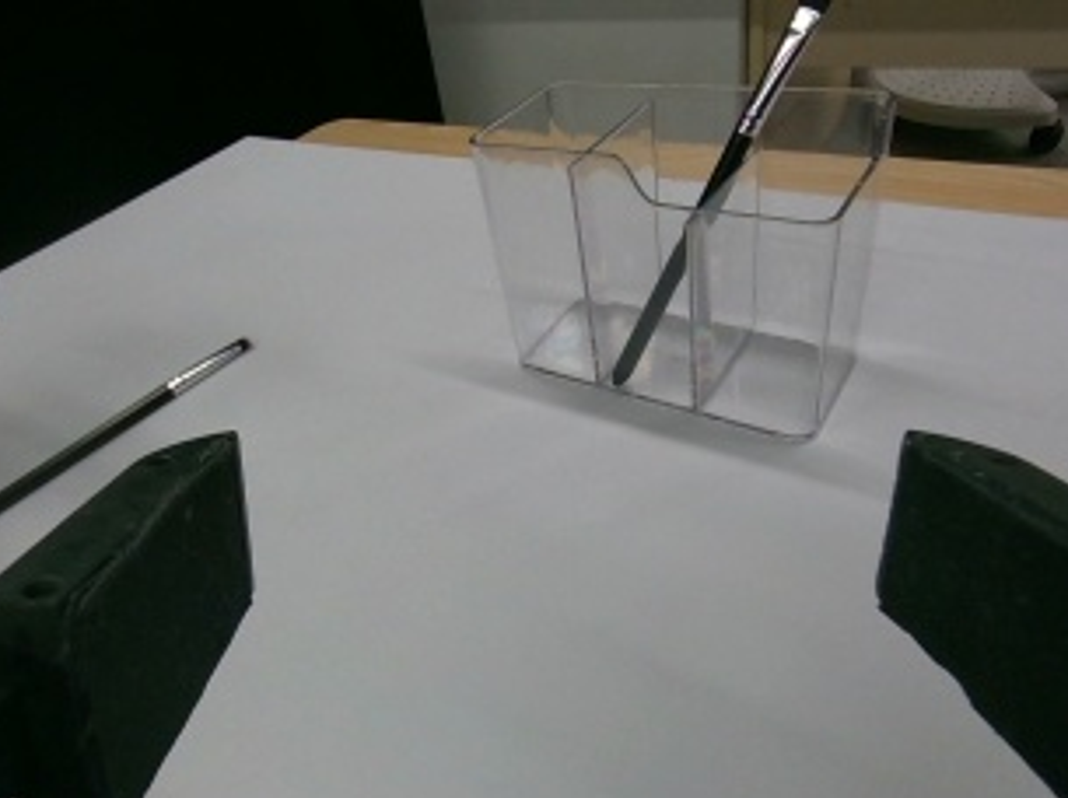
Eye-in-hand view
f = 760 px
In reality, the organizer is 12.8 cm wide.
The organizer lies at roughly 23.8 cm from the camera.
